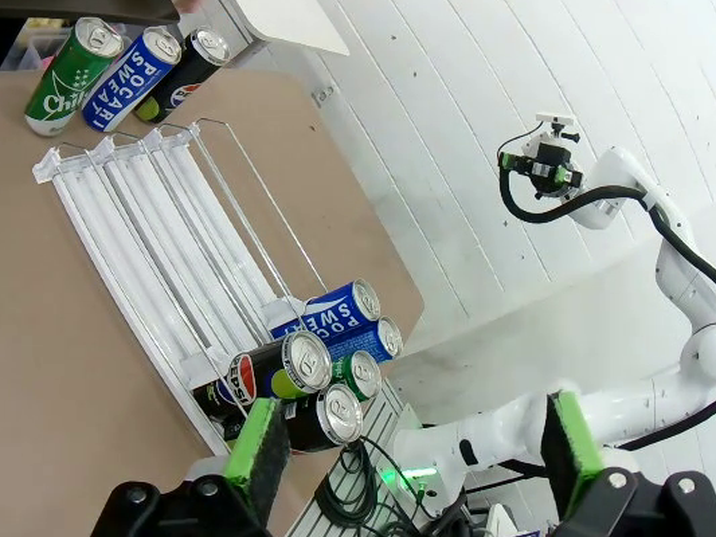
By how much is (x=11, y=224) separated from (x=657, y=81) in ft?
6.354

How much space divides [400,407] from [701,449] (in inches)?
64.16

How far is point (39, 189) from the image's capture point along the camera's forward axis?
0.397m

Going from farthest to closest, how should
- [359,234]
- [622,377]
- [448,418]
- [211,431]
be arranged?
[448,418]
[622,377]
[359,234]
[211,431]

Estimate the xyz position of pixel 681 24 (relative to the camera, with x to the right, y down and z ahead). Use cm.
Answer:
(123.7, -90.6, 139.1)

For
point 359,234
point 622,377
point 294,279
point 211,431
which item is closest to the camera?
point 211,431

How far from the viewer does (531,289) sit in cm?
183.9

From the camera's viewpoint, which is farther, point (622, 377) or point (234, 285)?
point (622, 377)

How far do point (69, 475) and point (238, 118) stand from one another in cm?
58.6

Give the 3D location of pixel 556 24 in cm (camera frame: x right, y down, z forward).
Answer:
(75.1, -90.1, 156.1)

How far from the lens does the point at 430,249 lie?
1959 millimetres

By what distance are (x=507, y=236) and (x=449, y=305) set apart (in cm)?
37.4

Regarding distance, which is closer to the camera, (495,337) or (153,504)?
(153,504)

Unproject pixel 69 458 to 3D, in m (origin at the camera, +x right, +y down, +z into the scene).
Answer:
(-0.233, 0.157, 0.328)

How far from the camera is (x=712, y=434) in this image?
1.655 meters

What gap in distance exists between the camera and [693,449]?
169.9 cm

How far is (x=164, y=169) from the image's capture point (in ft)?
1.794

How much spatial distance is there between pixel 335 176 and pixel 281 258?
1.013ft

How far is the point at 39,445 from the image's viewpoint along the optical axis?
31.1cm

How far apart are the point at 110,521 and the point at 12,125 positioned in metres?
0.464

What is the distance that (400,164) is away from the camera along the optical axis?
1907 mm

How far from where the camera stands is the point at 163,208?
1.716 feet

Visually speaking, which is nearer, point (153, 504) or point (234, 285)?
point (153, 504)
